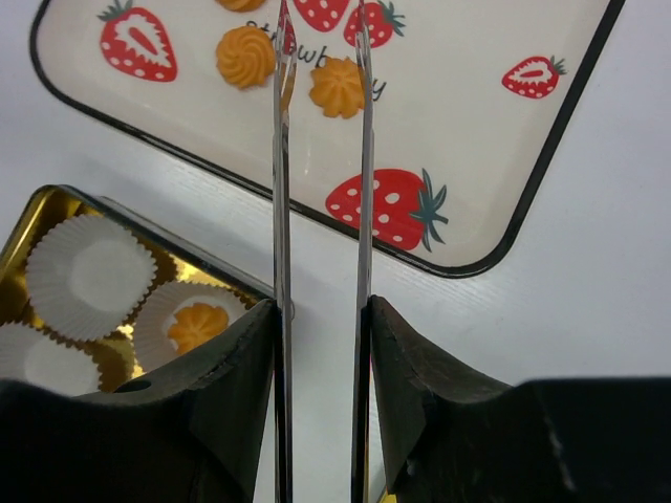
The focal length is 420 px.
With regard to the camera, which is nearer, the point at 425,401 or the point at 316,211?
the point at 425,401

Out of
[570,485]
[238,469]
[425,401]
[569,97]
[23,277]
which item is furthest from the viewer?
[569,97]

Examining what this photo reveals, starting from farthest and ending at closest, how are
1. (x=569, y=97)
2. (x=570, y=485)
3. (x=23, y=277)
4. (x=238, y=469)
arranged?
1. (x=569, y=97)
2. (x=23, y=277)
3. (x=238, y=469)
4. (x=570, y=485)

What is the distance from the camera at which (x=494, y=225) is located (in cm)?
29.4

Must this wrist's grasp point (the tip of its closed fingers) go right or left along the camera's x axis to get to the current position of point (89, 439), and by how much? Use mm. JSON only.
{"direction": "left", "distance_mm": 21}

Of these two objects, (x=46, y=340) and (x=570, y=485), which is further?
(x=46, y=340)

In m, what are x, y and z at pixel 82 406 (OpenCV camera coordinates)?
(-0.026, 0.015, 0.041)

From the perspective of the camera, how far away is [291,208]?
0.950ft

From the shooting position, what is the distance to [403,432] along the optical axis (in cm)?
7.1

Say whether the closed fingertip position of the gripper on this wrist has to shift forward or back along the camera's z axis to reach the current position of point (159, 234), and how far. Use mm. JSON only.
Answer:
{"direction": "forward", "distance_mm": 106}

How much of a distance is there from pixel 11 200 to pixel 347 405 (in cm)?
27.7

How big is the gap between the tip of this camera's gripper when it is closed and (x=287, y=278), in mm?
145

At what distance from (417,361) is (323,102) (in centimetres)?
24.1

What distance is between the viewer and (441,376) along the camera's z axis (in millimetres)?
79

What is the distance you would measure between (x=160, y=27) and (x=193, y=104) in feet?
0.189

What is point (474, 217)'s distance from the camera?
0.294 metres

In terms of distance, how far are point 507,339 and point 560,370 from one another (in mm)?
46

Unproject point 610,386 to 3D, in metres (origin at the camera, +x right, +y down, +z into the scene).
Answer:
(0.022, 0.011, 0.034)

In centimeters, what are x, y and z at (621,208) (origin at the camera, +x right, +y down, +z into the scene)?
(20.6, -3.4, 29.8)

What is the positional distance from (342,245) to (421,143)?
9.2cm

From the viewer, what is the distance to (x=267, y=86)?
289 mm

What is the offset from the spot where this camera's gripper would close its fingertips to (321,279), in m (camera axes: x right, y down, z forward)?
(-0.006, -0.002, 0.145)

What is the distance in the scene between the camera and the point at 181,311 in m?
0.278

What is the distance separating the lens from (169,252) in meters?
0.248

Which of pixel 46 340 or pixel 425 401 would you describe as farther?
pixel 46 340

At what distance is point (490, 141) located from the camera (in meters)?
0.293

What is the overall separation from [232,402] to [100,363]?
239 mm
